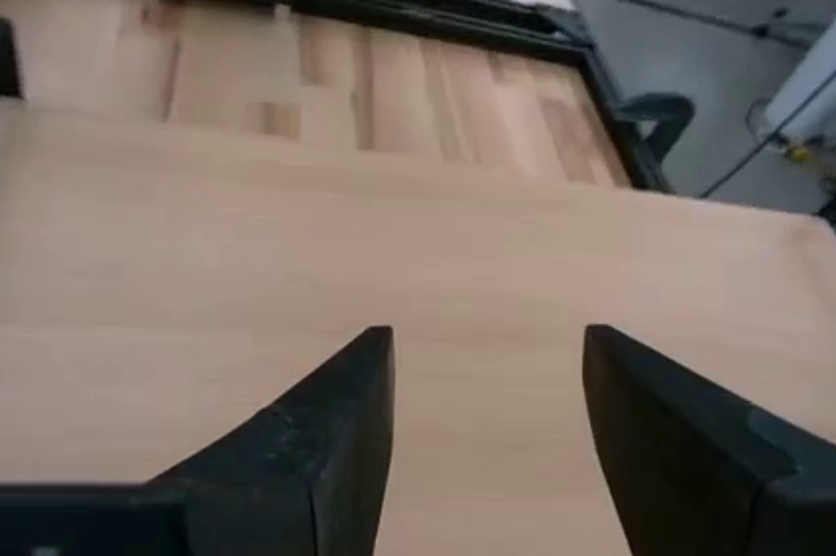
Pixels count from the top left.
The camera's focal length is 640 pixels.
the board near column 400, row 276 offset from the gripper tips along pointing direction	5 inches.
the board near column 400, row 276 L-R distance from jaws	Left by 1 inch.
